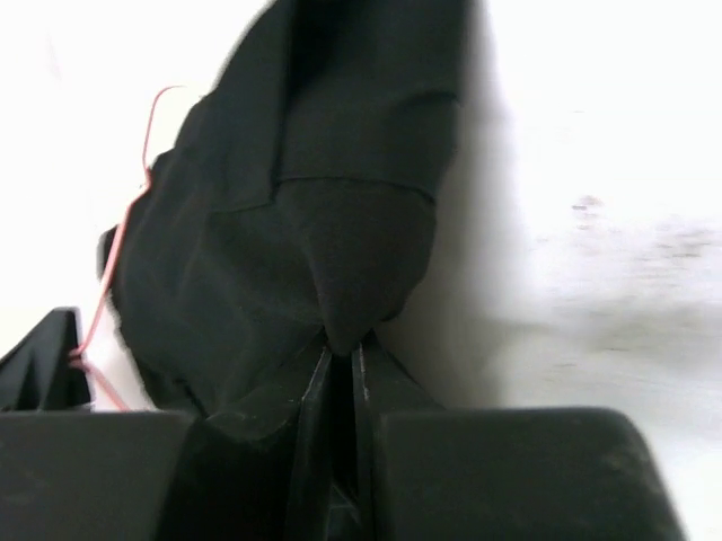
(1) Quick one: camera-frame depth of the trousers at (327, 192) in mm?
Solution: 146 mm from the camera.
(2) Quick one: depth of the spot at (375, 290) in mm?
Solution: 131 mm from the camera.
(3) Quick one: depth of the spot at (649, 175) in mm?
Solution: 129 mm from the camera.
